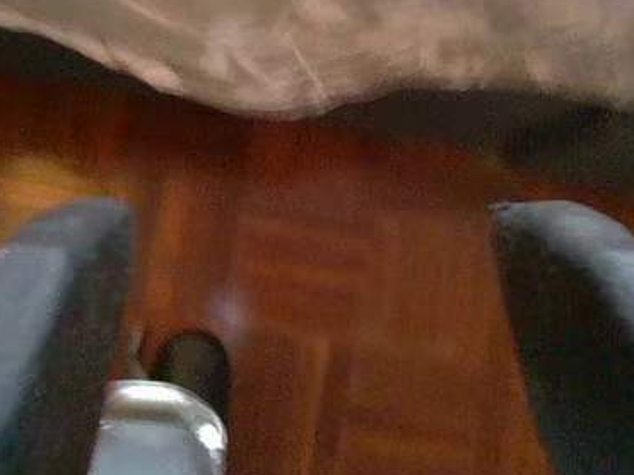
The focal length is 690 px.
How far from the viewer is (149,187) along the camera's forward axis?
26.28 inches

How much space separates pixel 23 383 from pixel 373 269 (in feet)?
2.087

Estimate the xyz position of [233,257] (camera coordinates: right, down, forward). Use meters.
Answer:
(-0.083, 0.019, 0.677)

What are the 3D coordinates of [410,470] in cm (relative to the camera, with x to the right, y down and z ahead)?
(9.1, 22.7, 69.5)

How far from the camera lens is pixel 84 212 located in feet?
0.282

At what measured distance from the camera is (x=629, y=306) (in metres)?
0.069

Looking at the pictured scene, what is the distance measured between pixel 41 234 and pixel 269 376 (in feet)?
2.037

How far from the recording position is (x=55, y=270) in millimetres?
70

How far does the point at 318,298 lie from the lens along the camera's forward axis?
68.5cm

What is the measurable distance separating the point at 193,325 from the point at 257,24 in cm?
37.9

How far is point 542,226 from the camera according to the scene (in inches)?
3.47

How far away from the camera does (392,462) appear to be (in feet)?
2.275

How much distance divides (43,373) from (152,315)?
2.057 ft

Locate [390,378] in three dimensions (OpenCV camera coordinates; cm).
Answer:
(7.1, 13.8, 69.3)

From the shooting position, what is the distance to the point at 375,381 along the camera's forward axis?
0.691 m

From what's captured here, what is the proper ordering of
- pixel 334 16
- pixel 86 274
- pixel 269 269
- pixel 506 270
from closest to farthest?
1. pixel 86 274
2. pixel 506 270
3. pixel 334 16
4. pixel 269 269

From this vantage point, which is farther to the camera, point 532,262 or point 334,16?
point 334,16

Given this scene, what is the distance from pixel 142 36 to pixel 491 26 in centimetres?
20.1

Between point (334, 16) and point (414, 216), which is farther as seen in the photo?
point (414, 216)

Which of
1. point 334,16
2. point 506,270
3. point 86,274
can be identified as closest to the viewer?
point 86,274

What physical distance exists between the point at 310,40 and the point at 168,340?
37.7cm

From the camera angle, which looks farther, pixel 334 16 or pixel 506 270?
pixel 334 16

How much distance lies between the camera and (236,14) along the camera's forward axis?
1.178 feet
